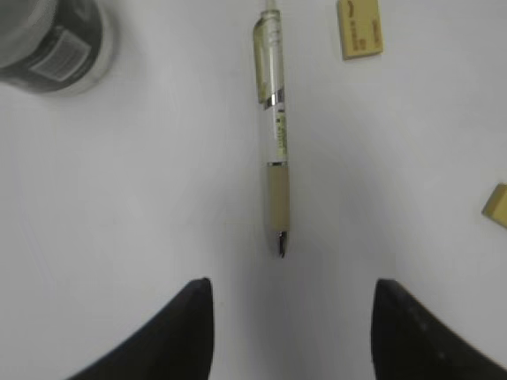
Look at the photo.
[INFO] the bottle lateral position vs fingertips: left 9.2 cm
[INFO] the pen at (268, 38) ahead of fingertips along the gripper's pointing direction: 15.1 cm
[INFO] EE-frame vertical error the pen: up 6.7 cm
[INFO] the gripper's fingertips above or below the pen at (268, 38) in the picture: below
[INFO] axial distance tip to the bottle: 8.2 cm
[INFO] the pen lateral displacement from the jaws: left 1.1 cm
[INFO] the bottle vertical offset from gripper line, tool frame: up 6.7 cm
